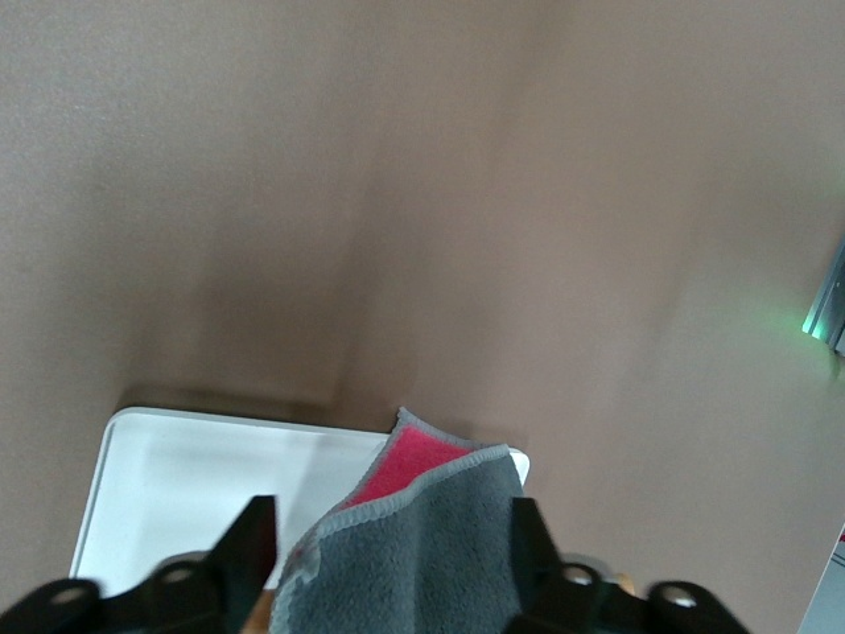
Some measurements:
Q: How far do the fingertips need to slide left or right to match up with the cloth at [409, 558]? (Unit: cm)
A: 0.5 centimeters right.
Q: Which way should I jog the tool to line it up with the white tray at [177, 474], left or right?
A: Left.
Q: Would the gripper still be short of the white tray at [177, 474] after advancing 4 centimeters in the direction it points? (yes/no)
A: Yes.
